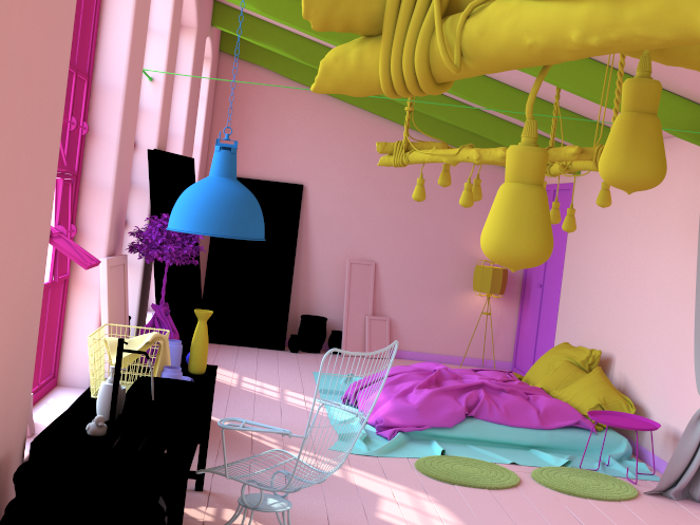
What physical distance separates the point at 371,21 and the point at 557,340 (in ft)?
33.4

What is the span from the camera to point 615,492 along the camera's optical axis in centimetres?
718

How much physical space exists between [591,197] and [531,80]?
2.48m

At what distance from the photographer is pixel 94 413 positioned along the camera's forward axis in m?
4.48

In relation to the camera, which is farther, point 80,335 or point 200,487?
point 200,487

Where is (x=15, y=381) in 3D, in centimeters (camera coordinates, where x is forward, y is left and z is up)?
(360, 129, -46)

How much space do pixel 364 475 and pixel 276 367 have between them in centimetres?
425

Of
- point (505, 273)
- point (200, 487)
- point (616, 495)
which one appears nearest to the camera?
point (200, 487)

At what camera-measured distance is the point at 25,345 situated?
12.1ft

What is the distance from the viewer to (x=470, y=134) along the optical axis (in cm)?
1264

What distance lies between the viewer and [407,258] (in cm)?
1280

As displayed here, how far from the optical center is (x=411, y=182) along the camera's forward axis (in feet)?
41.8

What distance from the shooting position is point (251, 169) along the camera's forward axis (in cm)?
1255

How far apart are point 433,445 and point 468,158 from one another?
2.79 meters

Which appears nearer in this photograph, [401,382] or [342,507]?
[342,507]

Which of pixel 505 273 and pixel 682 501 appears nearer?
pixel 682 501

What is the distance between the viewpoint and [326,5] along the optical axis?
140 centimetres

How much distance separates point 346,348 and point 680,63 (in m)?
11.1

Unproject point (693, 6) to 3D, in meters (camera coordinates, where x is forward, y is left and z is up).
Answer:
(1.02, -0.38, 0.28)

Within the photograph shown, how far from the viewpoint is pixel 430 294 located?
12868mm

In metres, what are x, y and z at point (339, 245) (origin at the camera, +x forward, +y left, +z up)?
(12.72, 0.14, 0.23)

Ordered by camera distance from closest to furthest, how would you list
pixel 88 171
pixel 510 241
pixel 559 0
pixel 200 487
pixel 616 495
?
1. pixel 559 0
2. pixel 510 241
3. pixel 88 171
4. pixel 200 487
5. pixel 616 495

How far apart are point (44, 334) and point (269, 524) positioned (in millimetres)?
1757
